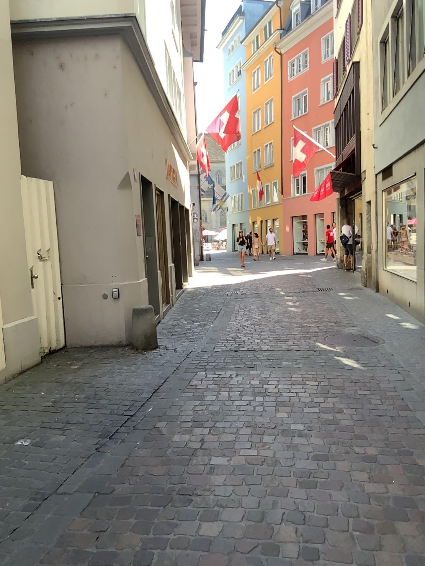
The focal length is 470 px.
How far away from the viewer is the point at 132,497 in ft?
8.36

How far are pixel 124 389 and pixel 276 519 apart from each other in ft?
7.91

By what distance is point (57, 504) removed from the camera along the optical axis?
99.6 inches

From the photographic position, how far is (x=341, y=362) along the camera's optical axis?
16.3 feet

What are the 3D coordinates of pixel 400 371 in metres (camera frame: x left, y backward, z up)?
(-1.83, -4.61, -0.88)

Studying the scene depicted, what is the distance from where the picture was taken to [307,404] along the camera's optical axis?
12.5ft

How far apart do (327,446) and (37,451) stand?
1.92 metres

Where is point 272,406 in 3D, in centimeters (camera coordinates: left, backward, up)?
(-47, -379, -101)

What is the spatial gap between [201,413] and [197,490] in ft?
3.76

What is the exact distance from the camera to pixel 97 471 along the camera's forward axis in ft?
9.41

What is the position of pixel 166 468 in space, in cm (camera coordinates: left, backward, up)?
(28, -284, -113)

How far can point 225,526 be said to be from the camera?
223cm

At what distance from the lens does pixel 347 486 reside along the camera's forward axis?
2559mm

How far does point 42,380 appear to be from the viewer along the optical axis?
470 centimetres

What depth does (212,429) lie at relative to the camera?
3395 mm
